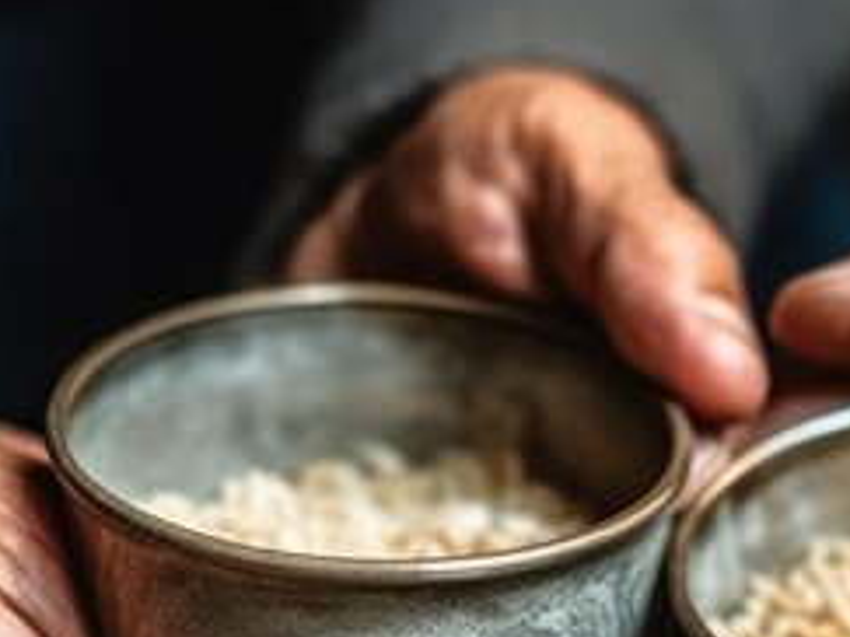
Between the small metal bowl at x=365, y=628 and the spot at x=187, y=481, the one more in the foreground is the small metal bowl at x=365, y=628.
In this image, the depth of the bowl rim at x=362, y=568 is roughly 24.6 in.
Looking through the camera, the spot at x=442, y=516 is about 29.2 in away.
